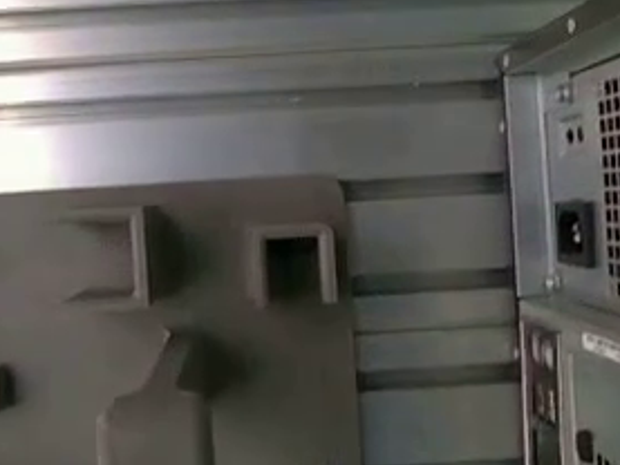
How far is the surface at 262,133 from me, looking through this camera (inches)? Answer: 14.4 inches
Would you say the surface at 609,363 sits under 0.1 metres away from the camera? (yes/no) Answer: no
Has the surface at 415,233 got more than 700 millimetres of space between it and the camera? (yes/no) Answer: no
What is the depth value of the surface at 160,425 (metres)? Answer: 0.224 metres
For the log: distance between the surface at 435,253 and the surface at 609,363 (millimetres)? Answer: 106 millimetres
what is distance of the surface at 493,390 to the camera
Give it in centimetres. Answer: 37.8 centimetres
